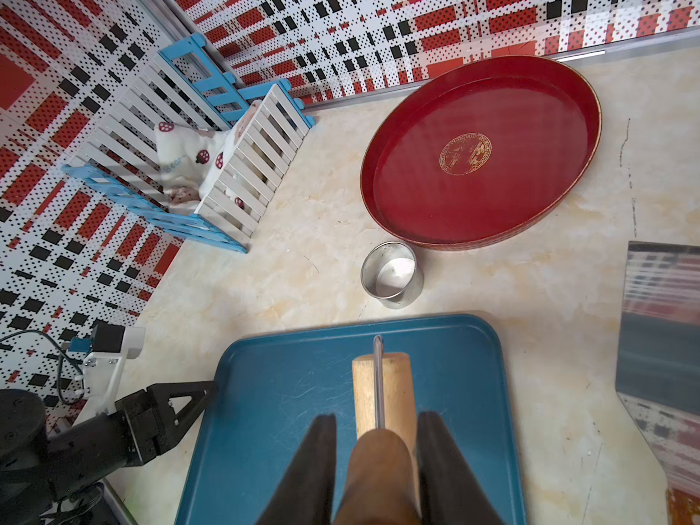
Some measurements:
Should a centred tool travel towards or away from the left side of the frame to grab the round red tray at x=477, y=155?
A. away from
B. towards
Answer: A.
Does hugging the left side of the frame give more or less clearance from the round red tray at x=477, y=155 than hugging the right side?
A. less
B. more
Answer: B.
